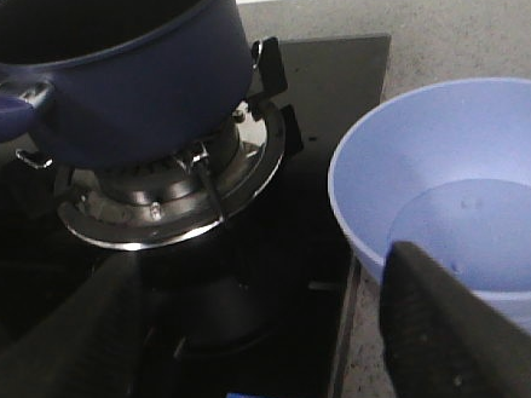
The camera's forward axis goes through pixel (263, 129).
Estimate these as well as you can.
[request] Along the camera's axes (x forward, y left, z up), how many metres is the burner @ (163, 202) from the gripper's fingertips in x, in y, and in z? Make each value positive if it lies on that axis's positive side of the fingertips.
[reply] 0.285, 0.068, -0.018
